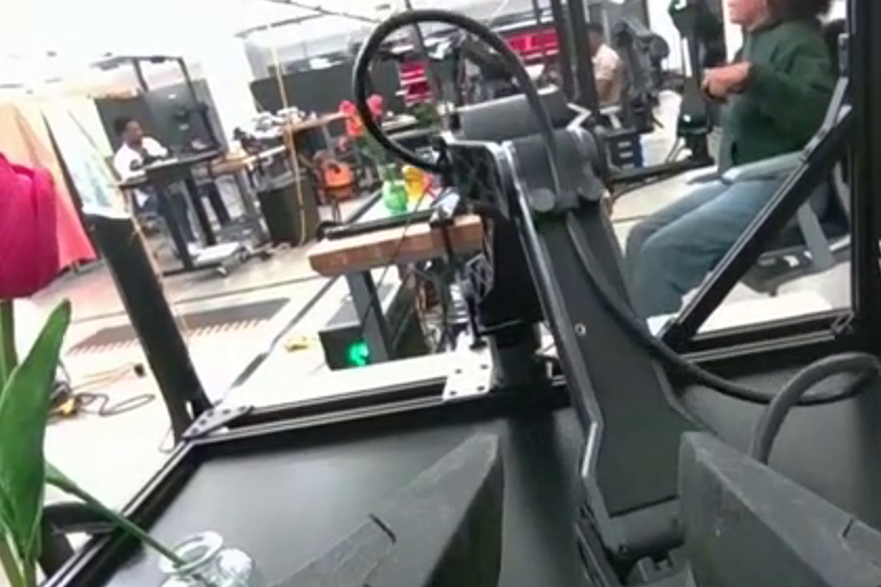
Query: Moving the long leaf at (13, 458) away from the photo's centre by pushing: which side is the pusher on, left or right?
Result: Right.
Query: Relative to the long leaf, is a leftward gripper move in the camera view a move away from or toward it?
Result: Toward.
